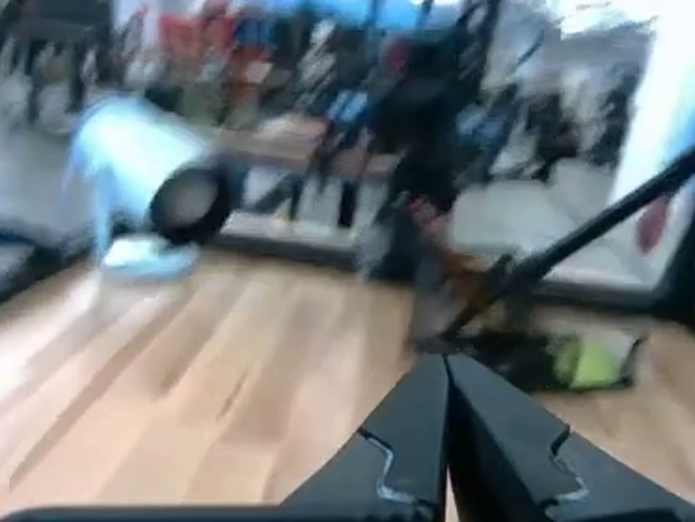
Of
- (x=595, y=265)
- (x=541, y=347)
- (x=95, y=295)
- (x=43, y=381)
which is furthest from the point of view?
(x=595, y=265)

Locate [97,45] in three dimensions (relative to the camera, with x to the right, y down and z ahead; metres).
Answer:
(-1.879, -1.629, 4.797)

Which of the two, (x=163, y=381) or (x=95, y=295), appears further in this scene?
(x=95, y=295)

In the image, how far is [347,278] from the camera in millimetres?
759

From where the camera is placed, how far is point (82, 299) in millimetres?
599

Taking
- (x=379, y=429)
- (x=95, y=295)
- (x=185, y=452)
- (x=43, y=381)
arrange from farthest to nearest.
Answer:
(x=95, y=295) → (x=43, y=381) → (x=185, y=452) → (x=379, y=429)

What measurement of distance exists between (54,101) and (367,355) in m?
5.099

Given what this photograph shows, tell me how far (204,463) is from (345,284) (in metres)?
0.375

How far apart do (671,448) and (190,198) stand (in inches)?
20.57

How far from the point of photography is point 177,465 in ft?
1.244

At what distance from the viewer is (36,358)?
482 millimetres

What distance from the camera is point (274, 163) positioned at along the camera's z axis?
1794mm

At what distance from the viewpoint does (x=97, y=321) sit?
1.833ft

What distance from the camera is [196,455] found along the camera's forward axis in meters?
0.391

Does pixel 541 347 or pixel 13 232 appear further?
pixel 13 232

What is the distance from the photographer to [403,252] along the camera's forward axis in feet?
2.486

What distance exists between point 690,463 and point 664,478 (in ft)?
0.133

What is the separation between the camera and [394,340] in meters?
0.595

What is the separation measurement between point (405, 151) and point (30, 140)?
5108 millimetres

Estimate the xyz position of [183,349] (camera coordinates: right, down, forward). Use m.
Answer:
(-0.139, 0.076, 0.527)

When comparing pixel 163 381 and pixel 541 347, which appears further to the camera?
pixel 541 347

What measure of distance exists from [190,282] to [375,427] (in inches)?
24.79

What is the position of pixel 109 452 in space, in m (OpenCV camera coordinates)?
(-0.147, 0.119, 0.384)
